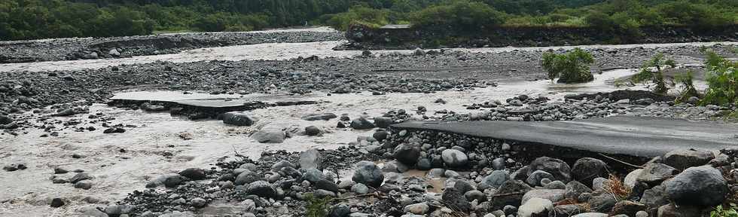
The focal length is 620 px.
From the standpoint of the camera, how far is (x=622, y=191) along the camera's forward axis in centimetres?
460

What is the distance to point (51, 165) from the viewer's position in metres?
7.27

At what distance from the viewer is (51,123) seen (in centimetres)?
985

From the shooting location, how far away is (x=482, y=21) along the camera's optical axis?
104 feet

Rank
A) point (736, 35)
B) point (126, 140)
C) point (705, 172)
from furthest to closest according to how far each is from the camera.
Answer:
point (736, 35)
point (126, 140)
point (705, 172)

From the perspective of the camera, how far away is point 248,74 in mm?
15828

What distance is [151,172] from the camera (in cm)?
687

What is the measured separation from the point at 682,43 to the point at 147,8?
40140 millimetres

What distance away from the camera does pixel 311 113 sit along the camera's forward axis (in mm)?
10156

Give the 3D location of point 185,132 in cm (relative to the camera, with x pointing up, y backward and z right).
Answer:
(-34, -896, -265)

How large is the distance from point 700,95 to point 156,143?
809 centimetres

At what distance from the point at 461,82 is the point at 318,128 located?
238 inches

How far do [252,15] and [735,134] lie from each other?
5892 centimetres

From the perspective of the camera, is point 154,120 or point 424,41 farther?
point 424,41

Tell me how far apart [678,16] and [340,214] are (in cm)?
3181

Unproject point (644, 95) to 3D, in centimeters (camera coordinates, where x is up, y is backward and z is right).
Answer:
(22, -1023, 455)

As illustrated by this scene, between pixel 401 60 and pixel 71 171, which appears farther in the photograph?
pixel 401 60

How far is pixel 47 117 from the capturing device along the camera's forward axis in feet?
34.4

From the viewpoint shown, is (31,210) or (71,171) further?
(71,171)

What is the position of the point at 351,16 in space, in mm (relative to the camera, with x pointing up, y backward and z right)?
(6839, -45969, -1312)

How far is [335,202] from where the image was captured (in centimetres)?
546

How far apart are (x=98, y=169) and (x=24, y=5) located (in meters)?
37.0

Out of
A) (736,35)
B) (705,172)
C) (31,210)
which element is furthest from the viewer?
(736,35)
